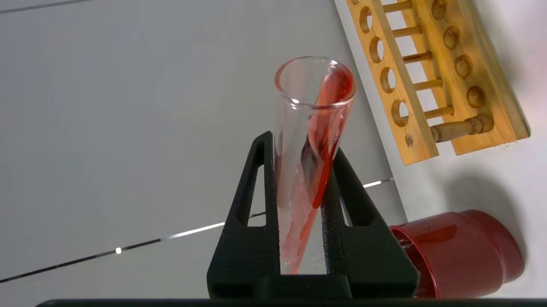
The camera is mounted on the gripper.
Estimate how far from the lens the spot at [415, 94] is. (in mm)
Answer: 211
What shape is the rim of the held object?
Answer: Round.
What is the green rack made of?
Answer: The rack isn't green; it's wood-coloured.
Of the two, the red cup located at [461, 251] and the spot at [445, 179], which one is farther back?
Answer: spot at [445, 179]
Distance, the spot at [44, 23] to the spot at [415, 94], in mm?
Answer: 550
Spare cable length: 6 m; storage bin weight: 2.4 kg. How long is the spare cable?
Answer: The spare cable is 6 m long.
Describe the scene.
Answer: A black gripper holds a clear tube with something red inside it. To the right, a wooden rack with round holes and a red cup lying on its side rest on a pale surface. A plain grey area with a thin dark line across it fills the left side.
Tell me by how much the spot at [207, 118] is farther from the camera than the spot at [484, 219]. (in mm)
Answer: 173
